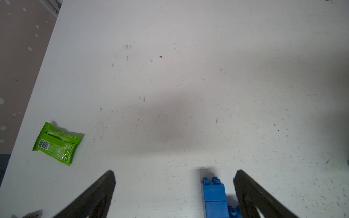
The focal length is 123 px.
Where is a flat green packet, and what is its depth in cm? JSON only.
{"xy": [57, 143], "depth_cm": 23.8}
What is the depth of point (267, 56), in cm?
27.9
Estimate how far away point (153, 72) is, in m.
0.29
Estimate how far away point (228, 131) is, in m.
0.23
